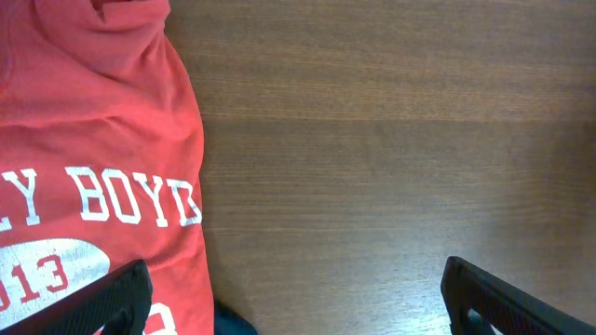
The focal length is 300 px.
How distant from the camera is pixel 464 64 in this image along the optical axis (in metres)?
0.303

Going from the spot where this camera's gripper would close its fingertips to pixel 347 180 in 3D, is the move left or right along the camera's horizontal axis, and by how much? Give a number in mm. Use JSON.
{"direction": "right", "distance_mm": 46}

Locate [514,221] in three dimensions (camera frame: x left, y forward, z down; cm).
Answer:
(-22.5, 31.3, 5.6)

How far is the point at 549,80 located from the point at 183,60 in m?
0.372

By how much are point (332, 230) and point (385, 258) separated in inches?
2.33

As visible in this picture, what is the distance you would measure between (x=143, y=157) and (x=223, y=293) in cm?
13.4

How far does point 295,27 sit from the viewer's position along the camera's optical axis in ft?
0.902

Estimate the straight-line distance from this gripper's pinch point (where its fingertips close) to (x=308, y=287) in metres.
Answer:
0.197

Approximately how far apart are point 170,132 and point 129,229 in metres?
0.078

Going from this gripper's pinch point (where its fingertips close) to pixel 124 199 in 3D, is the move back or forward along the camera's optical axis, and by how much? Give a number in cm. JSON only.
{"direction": "forward", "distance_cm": 12.7}

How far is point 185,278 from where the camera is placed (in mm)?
236

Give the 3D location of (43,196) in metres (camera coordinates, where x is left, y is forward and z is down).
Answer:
(0.185, 0.217, 0.021)

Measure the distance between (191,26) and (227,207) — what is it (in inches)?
6.29

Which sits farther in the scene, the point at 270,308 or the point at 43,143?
the point at 270,308

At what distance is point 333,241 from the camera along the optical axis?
28.1 cm

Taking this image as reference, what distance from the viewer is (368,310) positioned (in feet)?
0.939

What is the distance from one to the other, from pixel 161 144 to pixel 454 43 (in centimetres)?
29.2

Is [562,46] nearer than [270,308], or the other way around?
[270,308]

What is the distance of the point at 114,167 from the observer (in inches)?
8.62

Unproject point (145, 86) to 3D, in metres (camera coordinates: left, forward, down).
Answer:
(0.113, 0.221, -0.060)

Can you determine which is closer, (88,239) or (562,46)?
(88,239)

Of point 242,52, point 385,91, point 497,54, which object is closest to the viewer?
point 242,52

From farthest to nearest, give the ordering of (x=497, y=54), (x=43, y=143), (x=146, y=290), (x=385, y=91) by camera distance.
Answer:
1. (x=497, y=54)
2. (x=385, y=91)
3. (x=43, y=143)
4. (x=146, y=290)

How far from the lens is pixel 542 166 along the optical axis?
319mm

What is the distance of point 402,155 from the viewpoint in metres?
0.292

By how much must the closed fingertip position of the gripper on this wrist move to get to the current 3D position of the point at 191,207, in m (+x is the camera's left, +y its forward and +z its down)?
(0.086, 0.149, -0.002)

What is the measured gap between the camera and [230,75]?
0.265 meters
